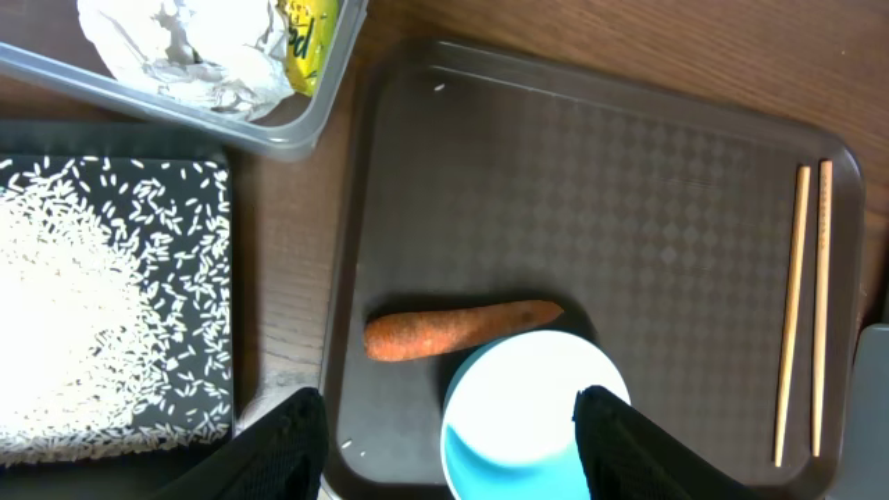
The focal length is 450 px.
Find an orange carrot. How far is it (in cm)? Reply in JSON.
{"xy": [409, 335], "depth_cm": 26.4}
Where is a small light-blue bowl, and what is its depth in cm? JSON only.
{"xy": [510, 459], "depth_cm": 30.6}
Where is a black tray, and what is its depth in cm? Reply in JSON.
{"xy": [585, 189], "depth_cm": 32.2}
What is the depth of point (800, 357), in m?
0.364
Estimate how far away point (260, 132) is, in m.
0.181
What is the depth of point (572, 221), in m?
0.319
